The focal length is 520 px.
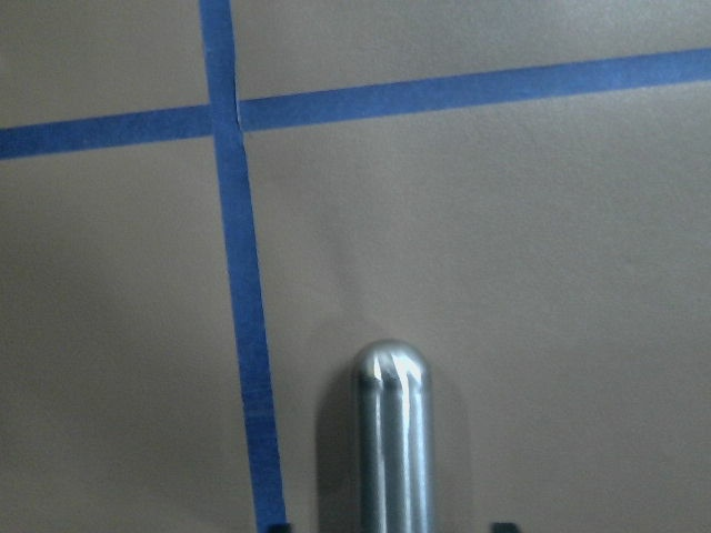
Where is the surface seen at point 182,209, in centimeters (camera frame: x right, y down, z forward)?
(-5.4, -1.9, 16.1)

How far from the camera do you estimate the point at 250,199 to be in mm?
160

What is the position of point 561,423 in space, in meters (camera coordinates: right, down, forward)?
(0.064, 0.048, 0.160)

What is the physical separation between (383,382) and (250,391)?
0.04 metres

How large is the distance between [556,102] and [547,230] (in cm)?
3.9

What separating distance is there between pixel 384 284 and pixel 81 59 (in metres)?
0.12

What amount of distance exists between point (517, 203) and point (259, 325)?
0.09 metres

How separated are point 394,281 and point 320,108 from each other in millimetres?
58

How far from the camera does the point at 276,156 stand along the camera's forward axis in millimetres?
160

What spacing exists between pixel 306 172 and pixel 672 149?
11.2 cm

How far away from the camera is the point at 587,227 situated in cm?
15.8

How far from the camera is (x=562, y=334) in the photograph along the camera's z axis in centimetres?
15.9

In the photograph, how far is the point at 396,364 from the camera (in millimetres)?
146

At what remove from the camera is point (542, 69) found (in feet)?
0.52

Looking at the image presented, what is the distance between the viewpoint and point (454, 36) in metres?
0.16

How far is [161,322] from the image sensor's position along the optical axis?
162 mm

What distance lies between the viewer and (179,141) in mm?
160

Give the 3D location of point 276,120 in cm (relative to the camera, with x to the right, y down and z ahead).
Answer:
(-2.5, -4.6, 16.0)
